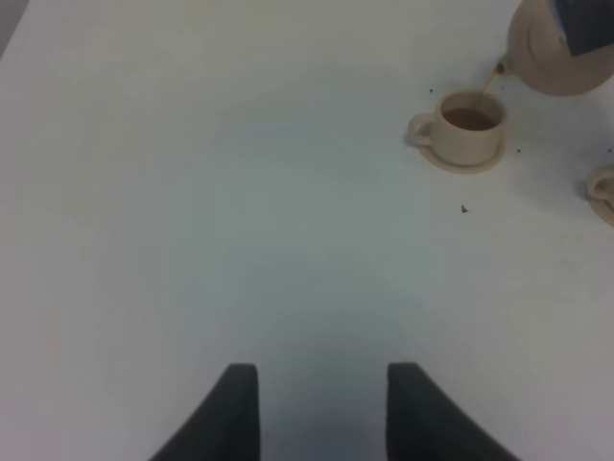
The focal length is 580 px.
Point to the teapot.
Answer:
(562, 47)

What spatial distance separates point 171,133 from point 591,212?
0.349m

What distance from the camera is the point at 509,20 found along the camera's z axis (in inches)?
23.48

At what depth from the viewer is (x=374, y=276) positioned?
1.383 feet

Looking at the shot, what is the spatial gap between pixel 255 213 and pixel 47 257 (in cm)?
15.7

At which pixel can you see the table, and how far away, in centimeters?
(193, 193), 46.9 centimeters

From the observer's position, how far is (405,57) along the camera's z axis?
22.65 inches

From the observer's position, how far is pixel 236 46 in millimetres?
585

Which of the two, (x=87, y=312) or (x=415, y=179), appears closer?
(x=87, y=312)

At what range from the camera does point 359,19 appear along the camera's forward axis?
617 mm

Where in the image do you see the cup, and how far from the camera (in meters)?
(469, 128), 0.491 meters

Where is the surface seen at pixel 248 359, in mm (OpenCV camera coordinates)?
(-37, 87, 384)

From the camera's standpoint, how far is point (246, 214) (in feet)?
1.494

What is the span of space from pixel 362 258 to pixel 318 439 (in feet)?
0.439

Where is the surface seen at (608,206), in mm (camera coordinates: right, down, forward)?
(235, -17, 457)

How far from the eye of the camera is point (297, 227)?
0.448 meters

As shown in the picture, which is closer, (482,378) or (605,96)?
(482,378)

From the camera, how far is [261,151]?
0.495m

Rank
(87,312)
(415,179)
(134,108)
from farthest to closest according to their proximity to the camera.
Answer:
(134,108)
(415,179)
(87,312)

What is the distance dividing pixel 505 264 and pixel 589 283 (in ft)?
0.191
